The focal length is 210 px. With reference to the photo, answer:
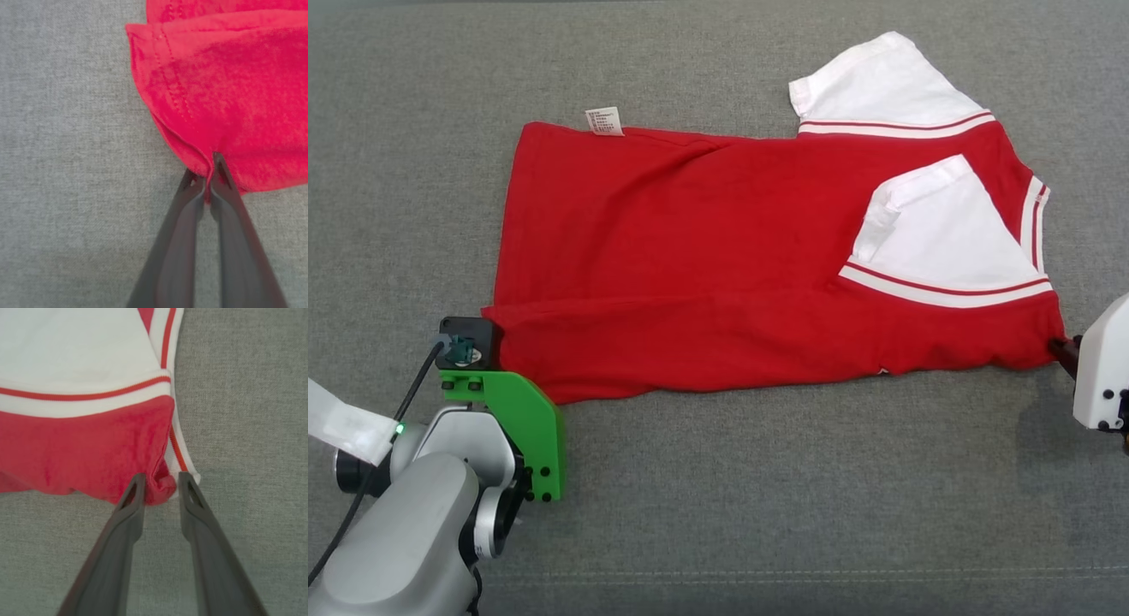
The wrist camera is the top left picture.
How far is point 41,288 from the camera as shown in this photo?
0.118 m

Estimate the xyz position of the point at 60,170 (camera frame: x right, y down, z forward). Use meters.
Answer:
(-0.044, 0.008, 0.113)

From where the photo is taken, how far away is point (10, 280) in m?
0.122

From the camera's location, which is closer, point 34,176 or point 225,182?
point 225,182

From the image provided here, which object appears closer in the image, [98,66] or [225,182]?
[225,182]

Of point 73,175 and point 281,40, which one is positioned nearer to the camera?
point 281,40

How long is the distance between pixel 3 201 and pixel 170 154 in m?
0.088

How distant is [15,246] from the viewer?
0.120 meters

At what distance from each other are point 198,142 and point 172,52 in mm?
43

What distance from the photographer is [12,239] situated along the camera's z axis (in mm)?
120

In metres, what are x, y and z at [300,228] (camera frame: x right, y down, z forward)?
(0.067, 0.035, 0.085)

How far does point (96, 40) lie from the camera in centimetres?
11.2

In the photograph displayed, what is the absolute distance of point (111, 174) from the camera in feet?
0.351

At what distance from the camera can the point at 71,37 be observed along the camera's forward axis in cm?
11.5

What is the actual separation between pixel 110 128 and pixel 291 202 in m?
0.093

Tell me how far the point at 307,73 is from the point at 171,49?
65mm

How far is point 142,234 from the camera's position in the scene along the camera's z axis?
104mm

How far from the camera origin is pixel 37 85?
0.118 metres

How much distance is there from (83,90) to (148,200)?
63mm

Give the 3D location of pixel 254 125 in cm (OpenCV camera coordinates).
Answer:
(4.6, -1.3, 9.0)

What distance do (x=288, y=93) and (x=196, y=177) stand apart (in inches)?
2.33
